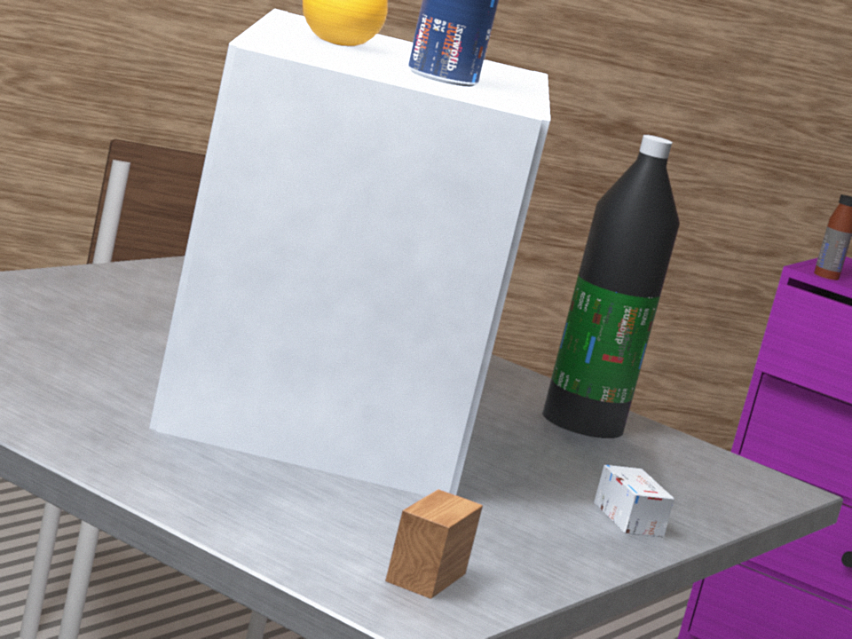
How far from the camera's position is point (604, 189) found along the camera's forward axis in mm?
4472

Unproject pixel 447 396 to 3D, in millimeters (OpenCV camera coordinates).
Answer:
(19, 68, 1784)

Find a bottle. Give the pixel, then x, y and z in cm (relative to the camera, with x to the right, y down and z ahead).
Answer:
[615, 298], at (19.3, -2.1, 206.2)

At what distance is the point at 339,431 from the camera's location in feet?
5.894

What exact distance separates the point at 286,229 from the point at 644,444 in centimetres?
54.7

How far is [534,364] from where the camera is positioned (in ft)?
14.956

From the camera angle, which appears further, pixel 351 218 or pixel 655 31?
pixel 655 31

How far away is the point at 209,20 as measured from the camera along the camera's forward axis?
4140 mm

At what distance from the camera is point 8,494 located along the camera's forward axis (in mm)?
3930

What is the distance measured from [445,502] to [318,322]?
240 millimetres

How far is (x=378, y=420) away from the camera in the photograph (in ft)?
5.880

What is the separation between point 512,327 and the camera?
4.518m

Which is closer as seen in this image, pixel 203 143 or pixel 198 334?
pixel 198 334

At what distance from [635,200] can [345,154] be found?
41.9 cm

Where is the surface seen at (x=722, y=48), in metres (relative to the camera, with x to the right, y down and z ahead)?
(0.651, -0.594, 4.441)

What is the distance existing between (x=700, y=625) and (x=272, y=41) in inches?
78.76

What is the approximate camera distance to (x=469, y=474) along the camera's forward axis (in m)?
1.892

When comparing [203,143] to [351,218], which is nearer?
[351,218]
